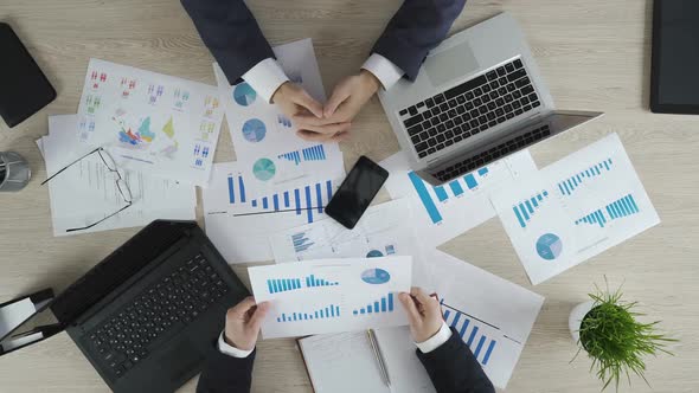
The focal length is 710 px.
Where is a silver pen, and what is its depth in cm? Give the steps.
Location: (378, 356)
Edge pixels: (369, 329), (390, 386)
Size in the image = sqrt((390 - 369)^2 + (386 - 329)^2) = 61 px
True size ≈ 12.7 cm
Distance from the camera = focal length * true size / size in the image = 710 * 12.7 / 61 = 147.8 cm
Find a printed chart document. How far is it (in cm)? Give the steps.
Location: (575, 208)
Edge pixels: (512, 242), (637, 176)
Size in the image = sqrt((637 - 512)^2 + (242 - 176)^2) = 141 px
True size ≈ 30.0 cm
Distance from the camera = focal length * true size / size in the image = 710 * 30.0 / 141 = 151.1 cm
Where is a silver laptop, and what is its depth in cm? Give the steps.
Location: (474, 103)
Edge pixels: (398, 136), (540, 75)
Size in the image = sqrt((540 - 398)^2 + (136 - 75)^2) = 155 px
True size ≈ 31.7 cm
Distance from the camera = focal length * true size / size in the image = 710 * 31.7 / 155 = 145.2 cm
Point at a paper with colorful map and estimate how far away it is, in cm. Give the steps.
Location: (151, 121)
Edge pixels: (83, 90), (215, 149)
Size in the image = sqrt((215 - 83)^2 + (149 - 90)^2) = 145 px
True size ≈ 30.0 cm
Distance from the camera = focal length * true size / size in the image = 710 * 30.0 / 145 = 146.9 cm
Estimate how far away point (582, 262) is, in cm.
149.6
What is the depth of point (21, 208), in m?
1.46
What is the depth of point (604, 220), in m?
1.50
